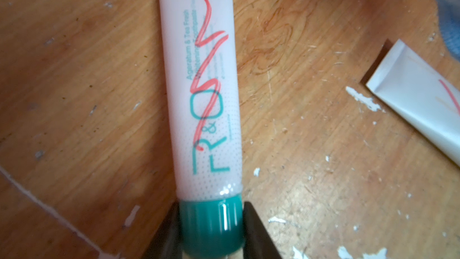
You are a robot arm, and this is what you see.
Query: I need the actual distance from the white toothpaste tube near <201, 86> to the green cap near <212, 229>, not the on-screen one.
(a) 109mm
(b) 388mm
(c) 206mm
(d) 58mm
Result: (d)
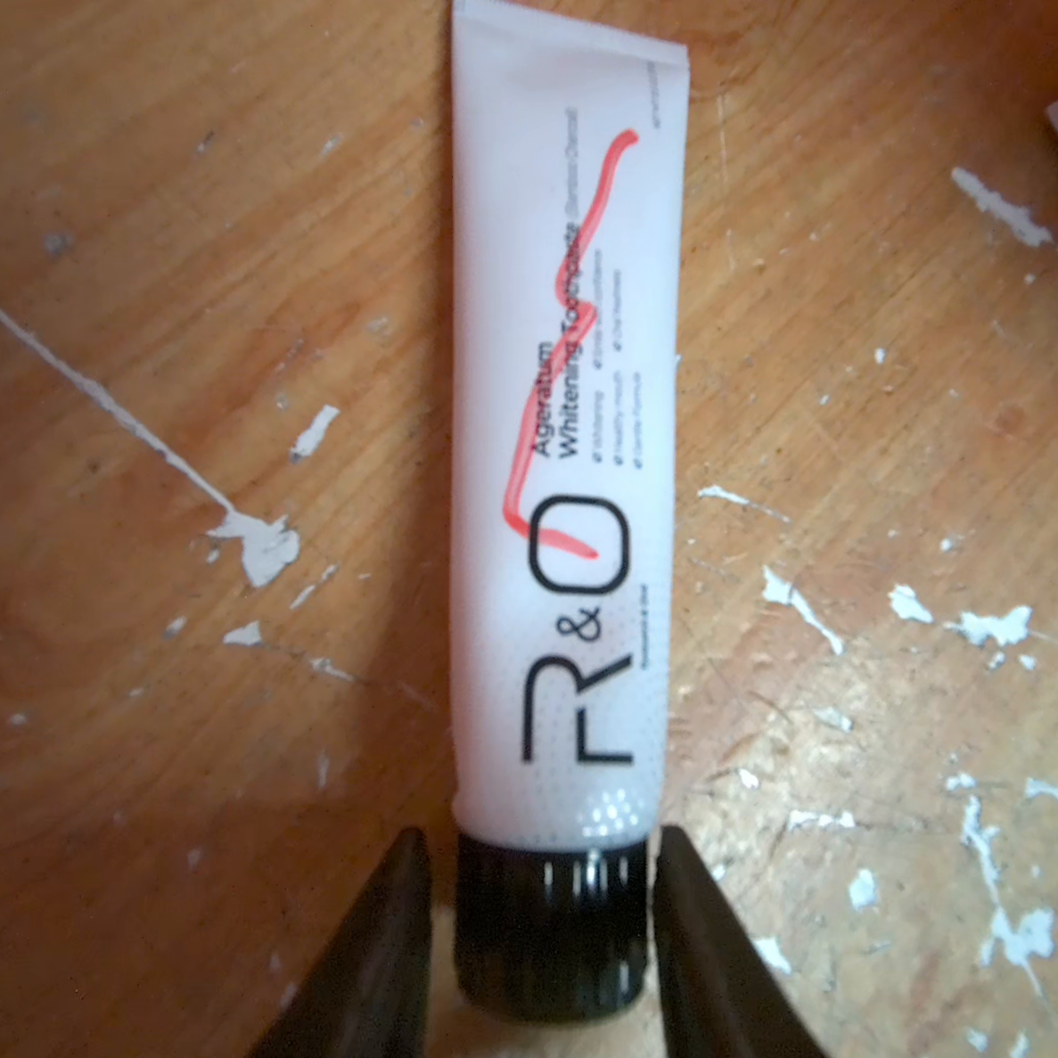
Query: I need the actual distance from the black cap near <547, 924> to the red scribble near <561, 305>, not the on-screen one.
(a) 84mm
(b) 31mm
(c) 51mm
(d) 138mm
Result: (a)
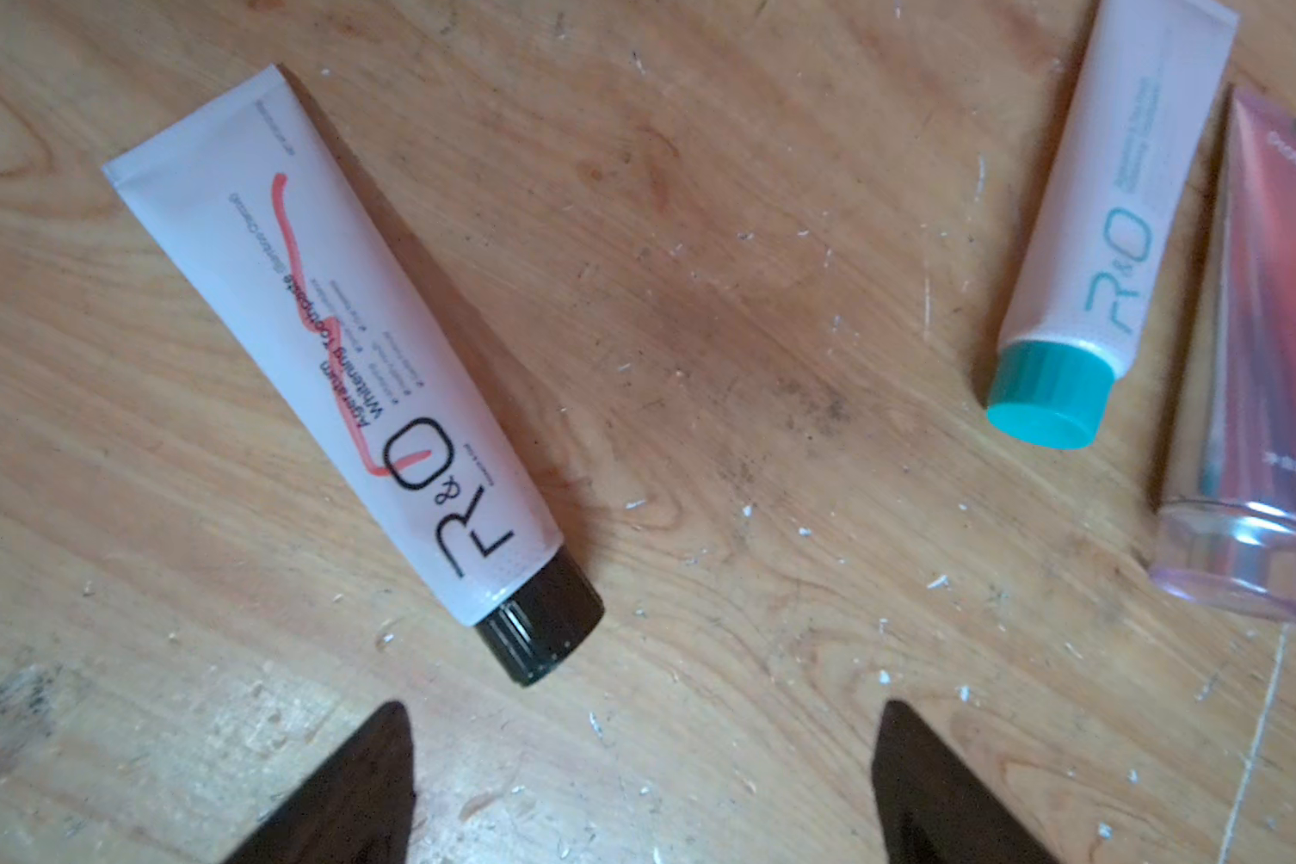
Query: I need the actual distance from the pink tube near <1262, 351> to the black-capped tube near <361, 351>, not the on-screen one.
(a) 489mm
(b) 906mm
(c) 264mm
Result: (c)
